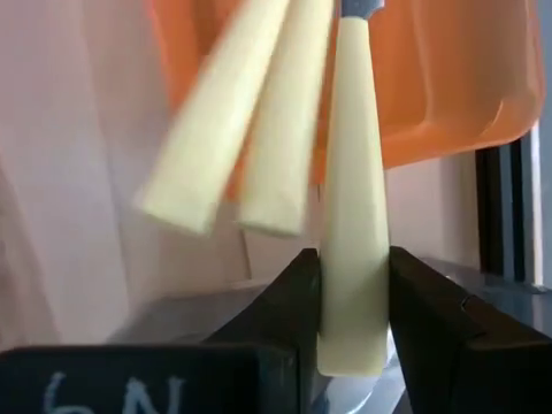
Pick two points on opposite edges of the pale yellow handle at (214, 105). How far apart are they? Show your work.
Real size ≈ 1.8 cm
Endpoints: (189, 96), (248, 118)
Size in the image = √((248 - 189)² + (118 - 96)²) = 63 px
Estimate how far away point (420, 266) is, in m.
0.09
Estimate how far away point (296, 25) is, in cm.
12.1
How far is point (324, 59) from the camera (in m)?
0.12
